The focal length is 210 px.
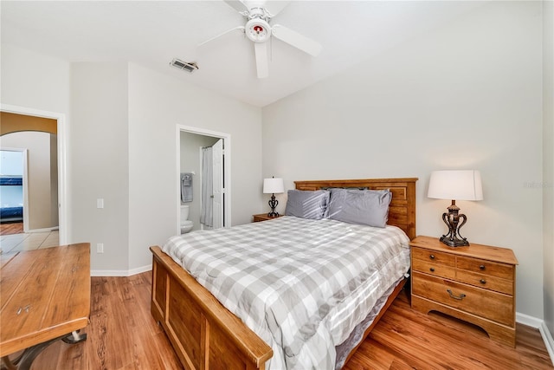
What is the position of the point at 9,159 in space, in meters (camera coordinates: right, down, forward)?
(-8.05, -0.78, 6.34)

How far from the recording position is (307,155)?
3.51 m

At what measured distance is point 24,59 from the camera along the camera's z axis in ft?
8.05

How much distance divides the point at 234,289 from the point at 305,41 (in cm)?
210

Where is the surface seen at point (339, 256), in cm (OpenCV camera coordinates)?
(42, 49, 142)

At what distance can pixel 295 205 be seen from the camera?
3.07 metres

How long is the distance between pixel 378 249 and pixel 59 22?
146 inches

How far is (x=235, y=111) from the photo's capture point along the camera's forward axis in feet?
13.0

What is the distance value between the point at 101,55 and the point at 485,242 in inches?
185

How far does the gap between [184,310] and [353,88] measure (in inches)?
122

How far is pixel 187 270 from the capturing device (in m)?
1.44

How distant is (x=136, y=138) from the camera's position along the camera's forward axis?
284 centimetres

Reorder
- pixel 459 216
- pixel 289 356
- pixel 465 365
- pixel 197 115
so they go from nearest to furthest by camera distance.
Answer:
pixel 289 356
pixel 465 365
pixel 459 216
pixel 197 115

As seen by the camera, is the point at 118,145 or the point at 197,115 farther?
the point at 197,115

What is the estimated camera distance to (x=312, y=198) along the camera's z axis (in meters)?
2.94

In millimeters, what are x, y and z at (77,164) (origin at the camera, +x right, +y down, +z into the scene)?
(-2593, -270, 2730)

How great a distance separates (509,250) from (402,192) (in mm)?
942

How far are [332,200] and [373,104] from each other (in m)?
1.35

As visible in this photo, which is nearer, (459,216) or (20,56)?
(459,216)

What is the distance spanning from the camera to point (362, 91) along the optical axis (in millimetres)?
2818

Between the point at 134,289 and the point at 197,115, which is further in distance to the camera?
the point at 197,115

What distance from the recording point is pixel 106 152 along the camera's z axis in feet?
9.14

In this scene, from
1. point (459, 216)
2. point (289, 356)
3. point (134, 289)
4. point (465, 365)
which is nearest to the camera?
point (289, 356)
